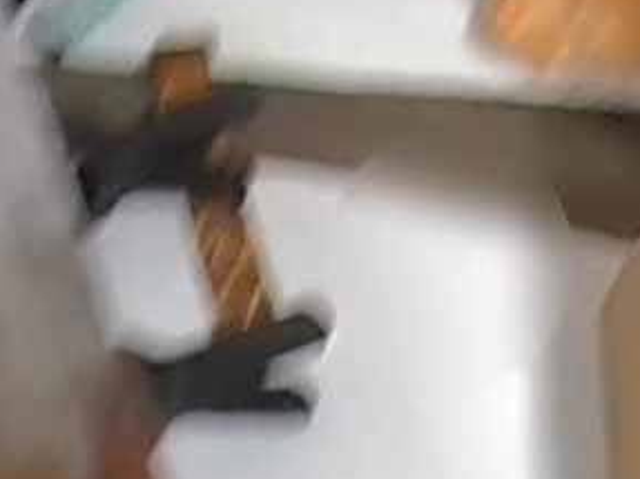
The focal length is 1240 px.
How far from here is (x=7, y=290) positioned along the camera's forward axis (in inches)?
9.03

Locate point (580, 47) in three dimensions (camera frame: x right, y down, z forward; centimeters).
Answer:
(10.9, -8.1, 54.7)

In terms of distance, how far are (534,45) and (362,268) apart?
0.131m

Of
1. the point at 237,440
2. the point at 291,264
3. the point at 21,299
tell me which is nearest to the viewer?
the point at 21,299

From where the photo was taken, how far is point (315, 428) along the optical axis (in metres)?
0.457

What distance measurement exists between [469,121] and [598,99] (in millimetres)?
56

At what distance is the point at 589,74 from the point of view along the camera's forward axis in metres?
0.553

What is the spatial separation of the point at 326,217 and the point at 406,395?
0.085 meters

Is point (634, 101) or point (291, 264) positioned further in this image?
point (634, 101)

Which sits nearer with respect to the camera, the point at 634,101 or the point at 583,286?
the point at 583,286

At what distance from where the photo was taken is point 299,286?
49.3cm

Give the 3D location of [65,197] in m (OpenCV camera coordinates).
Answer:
(-0.051, -0.009, 0.247)

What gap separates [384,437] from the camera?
1.497 feet

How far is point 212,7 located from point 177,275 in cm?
15.8

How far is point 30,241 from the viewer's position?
0.236 m

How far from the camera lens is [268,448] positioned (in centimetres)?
45.0

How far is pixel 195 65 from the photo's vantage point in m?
0.539

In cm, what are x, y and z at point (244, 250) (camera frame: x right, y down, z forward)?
(-3.1, 0.4, 50.0)

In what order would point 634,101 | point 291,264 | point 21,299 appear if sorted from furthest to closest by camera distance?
point 634,101 > point 291,264 > point 21,299

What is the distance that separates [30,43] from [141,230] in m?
0.114

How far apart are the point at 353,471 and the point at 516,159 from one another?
0.179 meters

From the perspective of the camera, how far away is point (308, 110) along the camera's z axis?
1.864 ft
